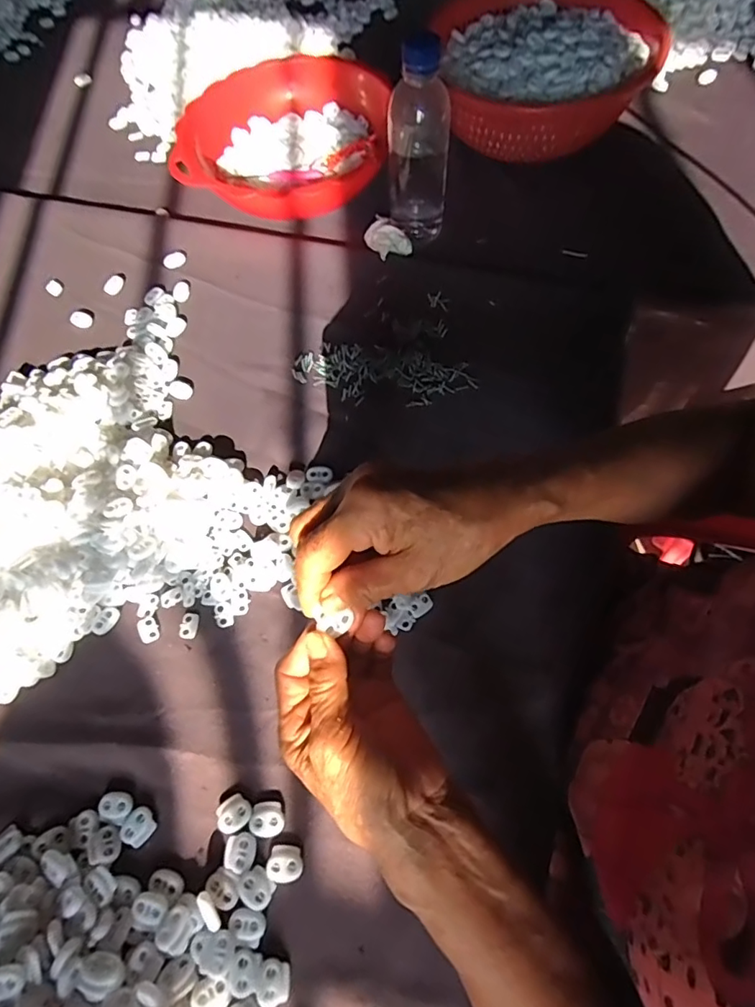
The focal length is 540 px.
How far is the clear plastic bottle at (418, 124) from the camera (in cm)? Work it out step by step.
Opposite edges: (420, 31), (418, 241)
Real size: about 20.2 cm
Size in pixels = sqrt((420 - 418)^2 + (241 - 31)^2) = 210 px
Depth = focal length * real size / size in pixels = 540 * 20.2 / 210 = 51.9 cm
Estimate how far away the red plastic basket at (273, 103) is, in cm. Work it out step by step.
Opposite edges: (169, 154), (386, 152)
Real size: about 24.5 cm
Size in pixels = sqrt((386 - 169)^2 + (154 - 152)^2) = 217 px
Depth = focal length * real size / size in pixels = 540 * 24.5 / 217 = 61.0 cm
